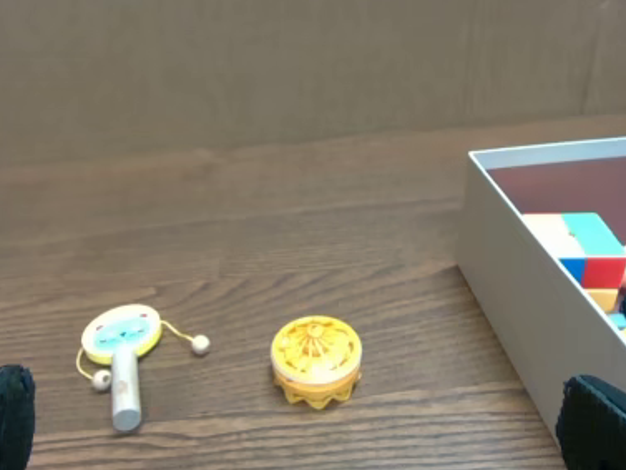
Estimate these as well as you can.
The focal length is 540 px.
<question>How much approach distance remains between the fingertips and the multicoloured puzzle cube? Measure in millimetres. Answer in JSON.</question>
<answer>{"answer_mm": 217}</answer>
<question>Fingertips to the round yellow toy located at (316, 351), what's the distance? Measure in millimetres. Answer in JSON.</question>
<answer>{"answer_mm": 216}</answer>
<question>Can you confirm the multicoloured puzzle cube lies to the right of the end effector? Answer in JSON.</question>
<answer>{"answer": true}</answer>
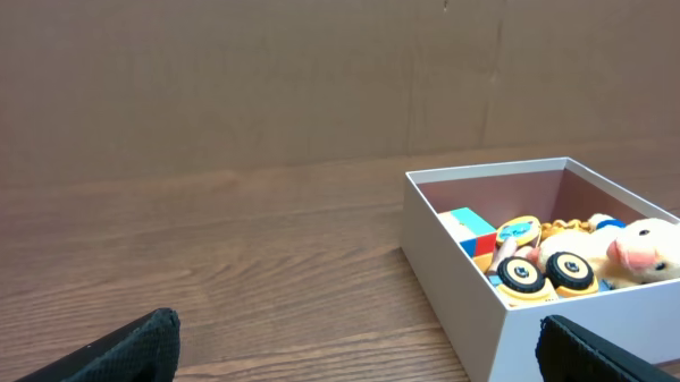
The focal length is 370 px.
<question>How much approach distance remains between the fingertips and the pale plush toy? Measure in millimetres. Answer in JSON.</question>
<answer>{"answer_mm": 152}</answer>
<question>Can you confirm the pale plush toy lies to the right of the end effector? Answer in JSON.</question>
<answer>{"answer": true}</answer>
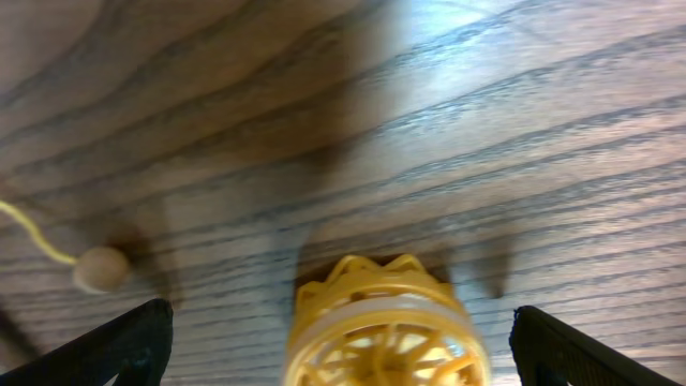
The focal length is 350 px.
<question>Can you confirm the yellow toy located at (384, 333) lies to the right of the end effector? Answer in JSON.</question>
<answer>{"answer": true}</answer>
